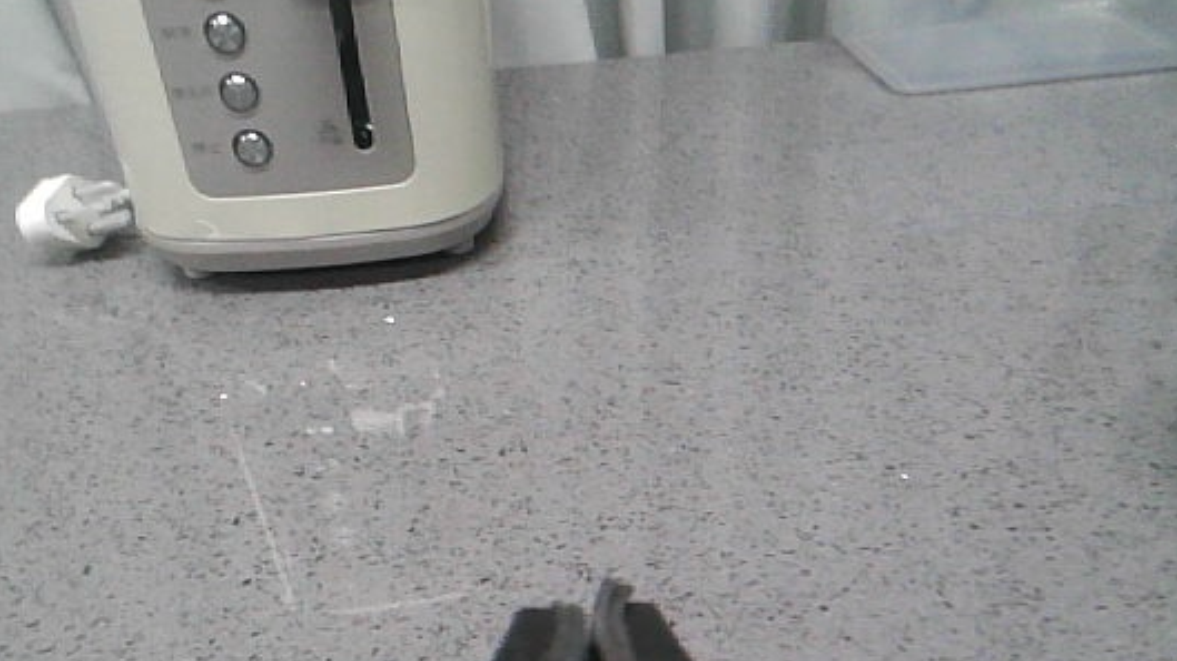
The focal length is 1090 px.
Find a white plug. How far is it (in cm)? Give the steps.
Location: (72, 212)
Edge pixels: (69, 252), (80, 177)
Size in the image = sqrt((80 - 69)**2 + (252 - 177)**2) = 76 px
Real size ~ 3.3 cm
Distance from the camera = focal length * real size / size in the image = 1090 * 3.3 / 76 = 47.3 cm
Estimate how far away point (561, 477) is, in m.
0.342
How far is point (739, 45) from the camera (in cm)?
67.3
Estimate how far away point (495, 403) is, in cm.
37.5
